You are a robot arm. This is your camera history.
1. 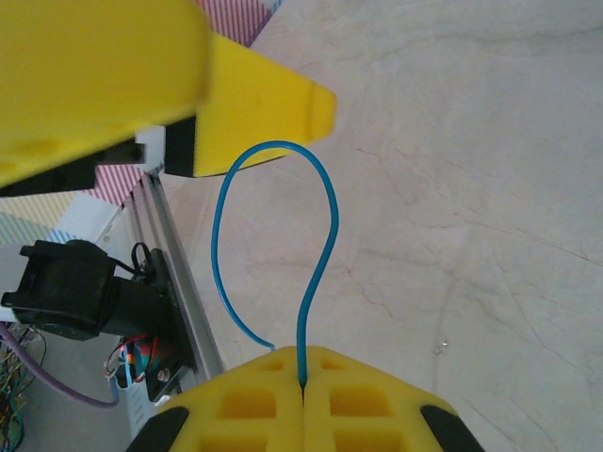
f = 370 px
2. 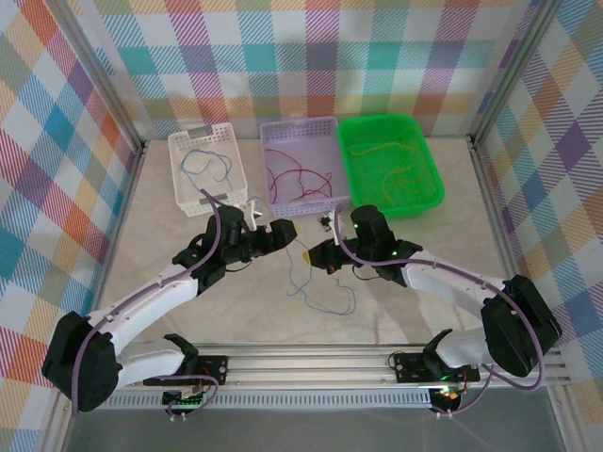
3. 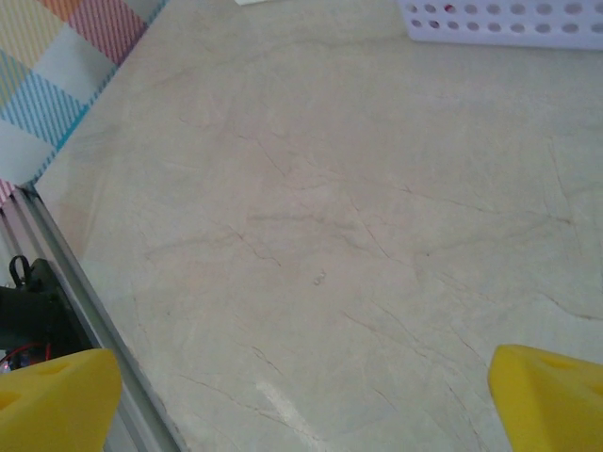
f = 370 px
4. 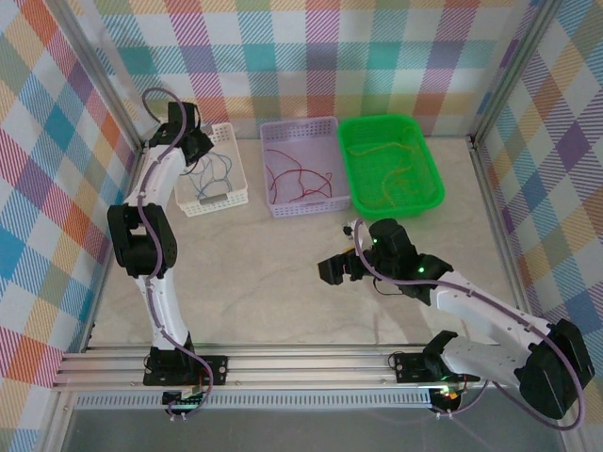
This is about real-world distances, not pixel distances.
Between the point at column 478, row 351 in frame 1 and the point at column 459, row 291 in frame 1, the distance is 1.4 inches.
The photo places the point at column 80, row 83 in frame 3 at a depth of 23.8 inches.
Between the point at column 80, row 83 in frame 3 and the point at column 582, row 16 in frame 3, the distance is 26.1 inches.
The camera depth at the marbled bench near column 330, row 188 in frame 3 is 11.8 inches.
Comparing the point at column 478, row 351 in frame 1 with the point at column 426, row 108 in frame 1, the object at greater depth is the point at column 426, row 108 in frame 1.
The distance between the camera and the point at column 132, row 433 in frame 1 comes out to 15.7 inches.
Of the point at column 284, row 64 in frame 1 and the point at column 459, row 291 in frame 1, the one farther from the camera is the point at column 284, row 64 in frame 1.
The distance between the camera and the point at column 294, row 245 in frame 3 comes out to 11.7 inches.
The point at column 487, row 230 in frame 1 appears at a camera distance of 9.1 inches.
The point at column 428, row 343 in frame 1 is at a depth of 9.0 inches.
